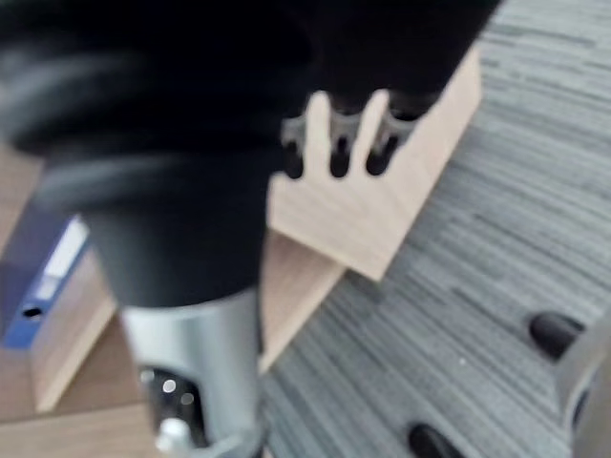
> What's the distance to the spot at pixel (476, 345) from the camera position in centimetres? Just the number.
52.0
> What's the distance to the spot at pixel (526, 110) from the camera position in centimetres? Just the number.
57.3
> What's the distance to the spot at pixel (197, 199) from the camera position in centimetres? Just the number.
7.5
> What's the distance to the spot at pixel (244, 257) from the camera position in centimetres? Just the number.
9.9
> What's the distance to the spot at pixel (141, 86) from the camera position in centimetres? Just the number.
5.7
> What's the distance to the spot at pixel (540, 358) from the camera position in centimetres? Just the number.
46.7
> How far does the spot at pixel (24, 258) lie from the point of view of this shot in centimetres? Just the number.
49.7
